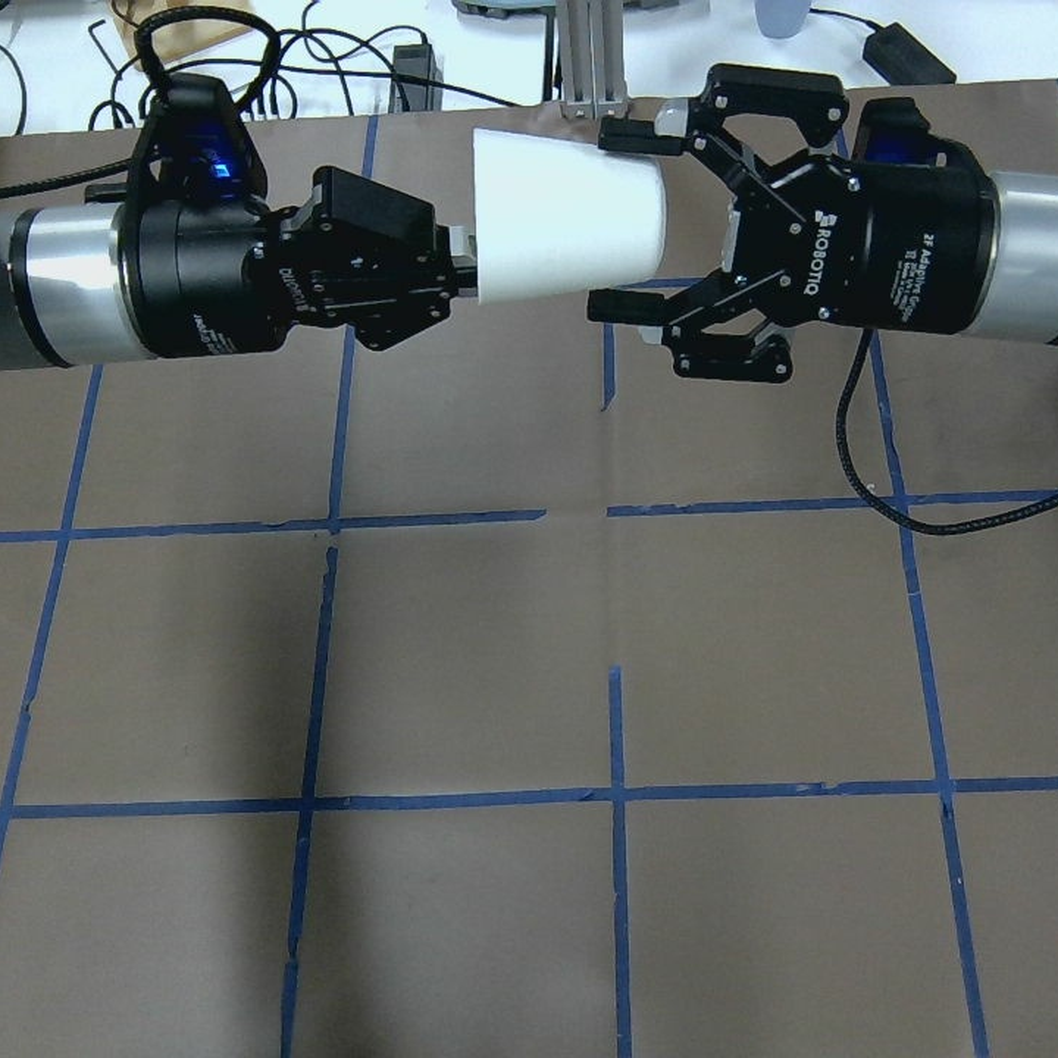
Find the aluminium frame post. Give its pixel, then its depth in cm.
(591, 33), 97.4 cm
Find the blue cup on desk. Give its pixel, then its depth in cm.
(773, 18), 119.1 cm
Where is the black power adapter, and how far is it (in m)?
(889, 49), 1.168 m
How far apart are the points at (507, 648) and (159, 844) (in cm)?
30.5
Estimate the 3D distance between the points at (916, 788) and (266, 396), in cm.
65.7
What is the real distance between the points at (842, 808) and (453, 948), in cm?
30.6
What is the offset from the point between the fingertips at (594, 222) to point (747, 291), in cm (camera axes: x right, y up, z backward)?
7.2, -3.3, 0.1
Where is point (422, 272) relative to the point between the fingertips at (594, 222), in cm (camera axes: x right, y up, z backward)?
-8.2, -2.1, -0.8
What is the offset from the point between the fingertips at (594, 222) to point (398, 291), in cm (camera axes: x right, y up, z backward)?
-9.7, -2.6, -2.6
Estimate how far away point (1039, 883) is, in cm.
74.4
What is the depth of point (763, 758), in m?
0.792
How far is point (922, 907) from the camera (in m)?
0.743
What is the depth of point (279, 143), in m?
1.087
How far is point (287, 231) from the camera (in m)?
0.468
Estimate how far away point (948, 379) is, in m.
0.918
